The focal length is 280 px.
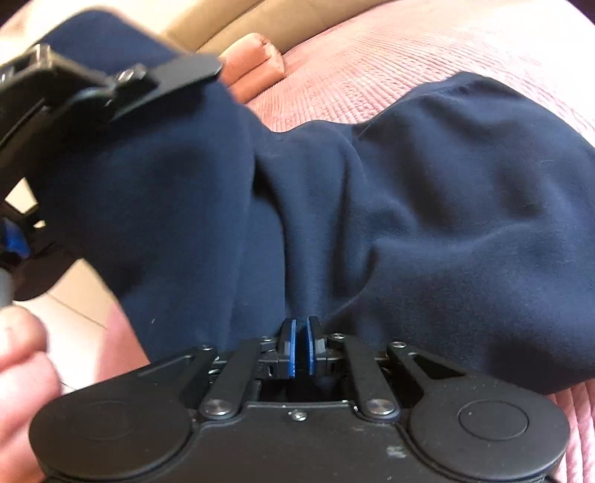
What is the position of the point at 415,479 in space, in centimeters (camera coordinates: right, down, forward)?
(2.0, 4.1, 3.5)

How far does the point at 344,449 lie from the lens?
4.4 cm

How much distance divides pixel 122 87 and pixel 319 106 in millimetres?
512

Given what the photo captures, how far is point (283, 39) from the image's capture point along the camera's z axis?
1063mm

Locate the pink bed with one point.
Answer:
(409, 60)

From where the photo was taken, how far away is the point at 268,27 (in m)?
1.019

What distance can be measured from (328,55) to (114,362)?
1.064 metres

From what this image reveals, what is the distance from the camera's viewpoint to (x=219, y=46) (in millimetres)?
1088

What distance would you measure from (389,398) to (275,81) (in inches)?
40.23

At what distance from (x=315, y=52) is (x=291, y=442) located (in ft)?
3.893

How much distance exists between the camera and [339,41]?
2.679 feet

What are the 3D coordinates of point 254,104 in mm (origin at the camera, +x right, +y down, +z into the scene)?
(-169, -525, 834)

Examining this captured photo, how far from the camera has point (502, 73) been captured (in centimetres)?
26.7

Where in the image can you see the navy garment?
[427,207]

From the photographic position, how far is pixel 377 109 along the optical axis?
38.0 centimetres

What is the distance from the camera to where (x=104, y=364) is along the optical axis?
0.480 meters
